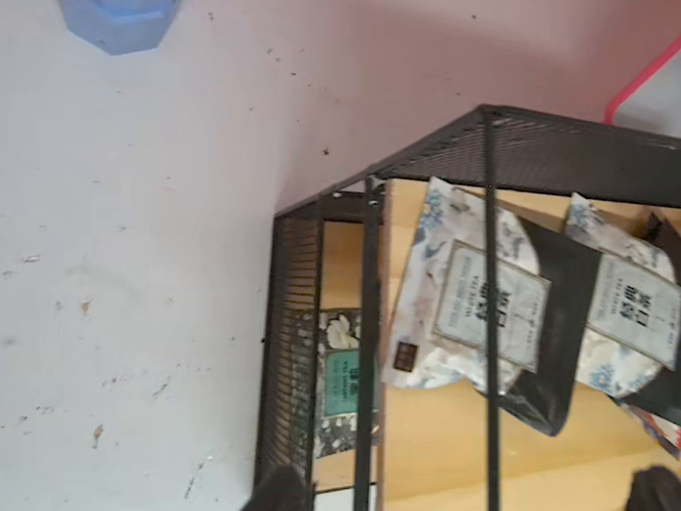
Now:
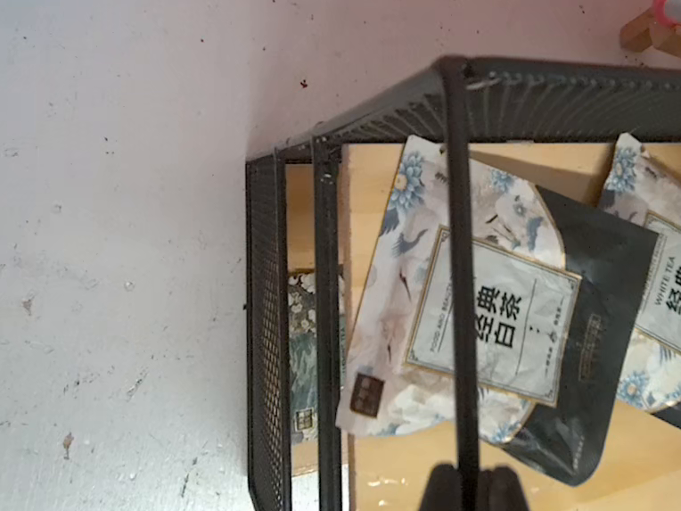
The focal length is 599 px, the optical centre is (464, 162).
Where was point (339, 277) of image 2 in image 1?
[382, 271]
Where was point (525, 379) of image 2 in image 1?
[514, 351]
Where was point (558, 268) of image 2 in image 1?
[534, 274]
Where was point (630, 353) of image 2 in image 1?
[592, 347]
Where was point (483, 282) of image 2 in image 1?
[487, 278]
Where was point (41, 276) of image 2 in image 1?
[100, 284]
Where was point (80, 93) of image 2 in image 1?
[154, 139]
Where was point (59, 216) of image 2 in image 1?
[122, 235]
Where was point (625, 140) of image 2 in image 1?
[576, 198]
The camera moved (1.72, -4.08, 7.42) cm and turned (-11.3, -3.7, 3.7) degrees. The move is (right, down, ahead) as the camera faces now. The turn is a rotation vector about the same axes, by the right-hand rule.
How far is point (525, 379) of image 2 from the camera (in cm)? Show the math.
Same point in image 1: (514, 351)
Lens distortion: small, but non-square pixels can throw off triangulation
Estimated depth: about 17.9 cm
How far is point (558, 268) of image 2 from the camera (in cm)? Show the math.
Same point in image 1: (534, 274)
Lens distortion: small, but non-square pixels can throw off triangulation
Estimated depth: about 18.8 cm
